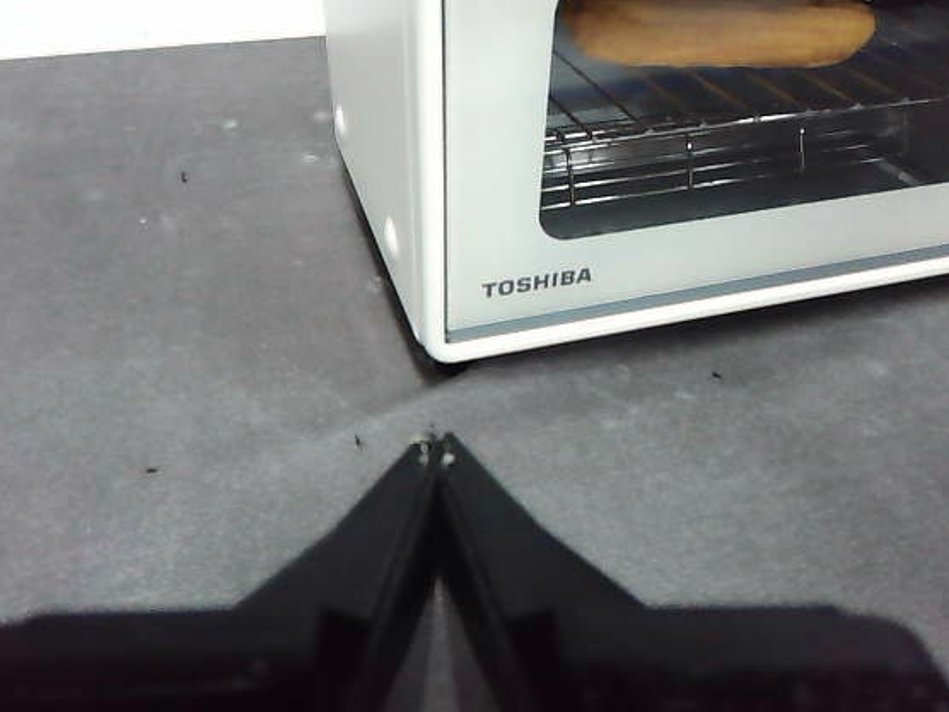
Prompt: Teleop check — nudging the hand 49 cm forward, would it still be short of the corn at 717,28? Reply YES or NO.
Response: NO.

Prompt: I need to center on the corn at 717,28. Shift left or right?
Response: Right.

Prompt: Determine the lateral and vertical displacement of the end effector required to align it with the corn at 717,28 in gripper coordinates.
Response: 12.1 cm right, 6.5 cm up.

